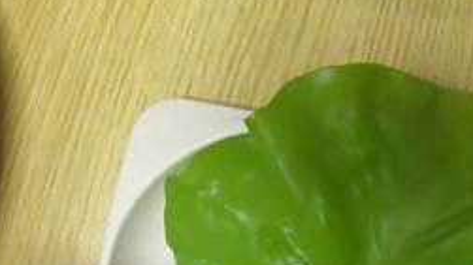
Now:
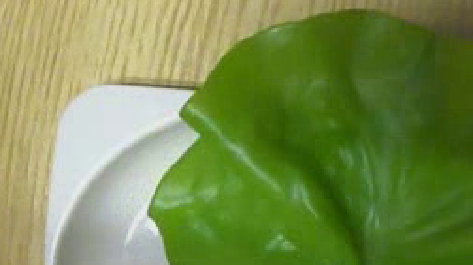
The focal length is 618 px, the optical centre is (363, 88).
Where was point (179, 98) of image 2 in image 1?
[236, 118]
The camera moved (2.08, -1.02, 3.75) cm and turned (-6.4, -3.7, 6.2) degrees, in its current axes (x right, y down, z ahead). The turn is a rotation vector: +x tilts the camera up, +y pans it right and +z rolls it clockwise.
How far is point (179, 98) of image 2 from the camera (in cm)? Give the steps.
Match in image 1: (236, 118)
Lens distortion: too large to triangulate
Estimated depth ≈ 15.7 cm
